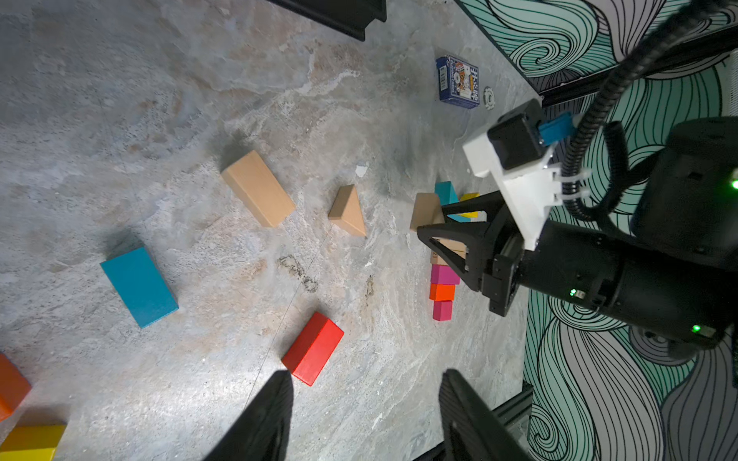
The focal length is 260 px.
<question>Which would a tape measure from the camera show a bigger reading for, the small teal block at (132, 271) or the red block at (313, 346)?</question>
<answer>the red block</answer>
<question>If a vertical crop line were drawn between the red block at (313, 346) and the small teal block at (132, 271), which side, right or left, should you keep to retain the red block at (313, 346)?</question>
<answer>right</answer>
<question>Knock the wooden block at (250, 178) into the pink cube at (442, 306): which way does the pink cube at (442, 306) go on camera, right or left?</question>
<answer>right</answer>
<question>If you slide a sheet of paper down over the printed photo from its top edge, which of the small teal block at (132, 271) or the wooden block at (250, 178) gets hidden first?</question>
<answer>the wooden block</answer>
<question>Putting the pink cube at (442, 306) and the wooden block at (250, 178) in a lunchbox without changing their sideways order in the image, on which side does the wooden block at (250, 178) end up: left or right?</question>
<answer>left</answer>
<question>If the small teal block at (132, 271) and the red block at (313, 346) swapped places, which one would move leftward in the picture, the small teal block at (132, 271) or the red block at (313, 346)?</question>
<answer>the red block</answer>
